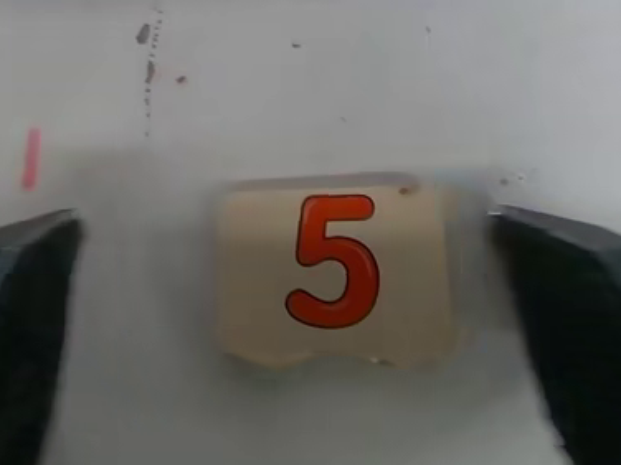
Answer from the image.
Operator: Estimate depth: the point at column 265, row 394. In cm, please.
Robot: roughly 10.2 centimetres
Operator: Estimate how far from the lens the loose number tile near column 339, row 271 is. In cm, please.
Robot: roughly 10.7 centimetres
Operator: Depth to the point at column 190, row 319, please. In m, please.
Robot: roughly 0.105 metres
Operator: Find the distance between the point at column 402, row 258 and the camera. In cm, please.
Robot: roughly 10.8 centimetres
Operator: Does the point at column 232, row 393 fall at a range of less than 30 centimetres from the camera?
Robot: yes
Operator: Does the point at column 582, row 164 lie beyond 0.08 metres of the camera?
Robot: yes
